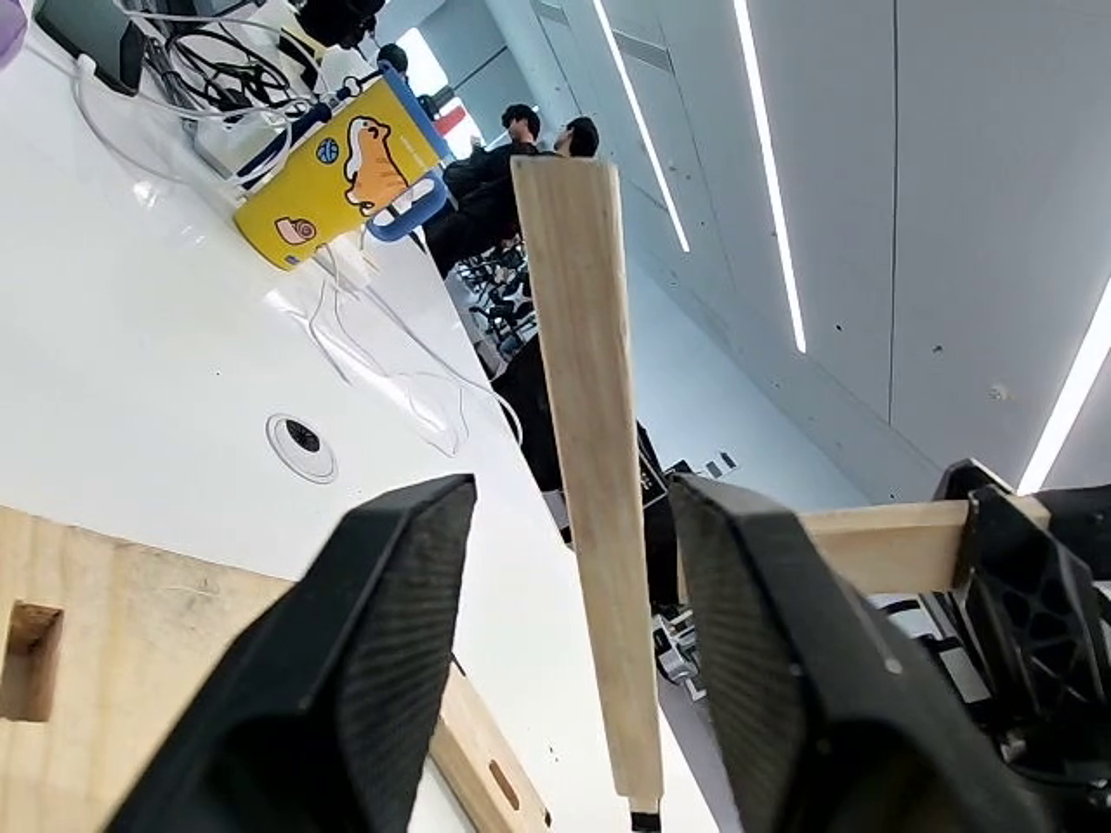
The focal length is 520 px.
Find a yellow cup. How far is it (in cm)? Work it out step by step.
Location: (379, 146)
Edges: (269, 260), (431, 123)
Size in pixels = sqrt((431 - 269)^2 + (260 - 123)^2) = 212 px
Real size ≈ 20.9 cm
Depth = focal length * real size / size in pixels = 520 * 20.9 / 212 = 51.3 cm
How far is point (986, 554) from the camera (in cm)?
13.1
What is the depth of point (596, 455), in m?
0.102
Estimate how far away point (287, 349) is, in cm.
44.3
